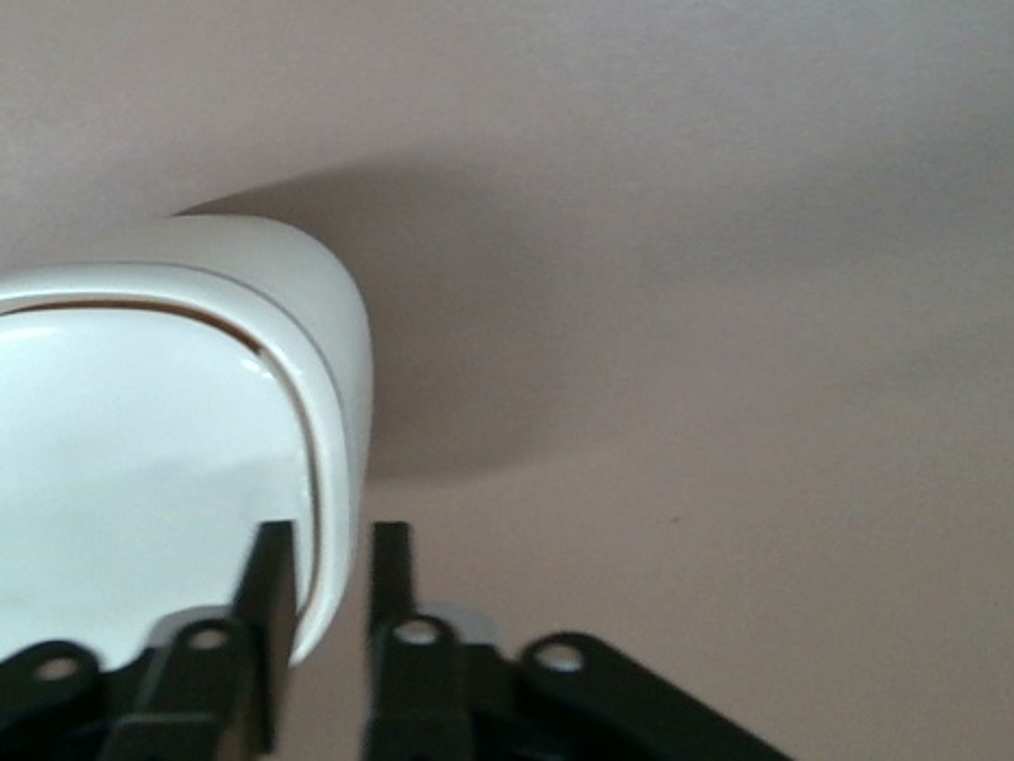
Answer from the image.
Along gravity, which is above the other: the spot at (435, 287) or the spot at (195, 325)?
It's the spot at (195, 325).

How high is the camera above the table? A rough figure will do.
It's 335 mm up.

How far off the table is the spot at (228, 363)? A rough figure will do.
It's 134 mm up.

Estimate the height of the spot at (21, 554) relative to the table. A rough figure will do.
Its height is 134 mm.

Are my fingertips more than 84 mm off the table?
Yes

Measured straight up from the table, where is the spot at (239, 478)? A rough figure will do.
Its height is 133 mm.

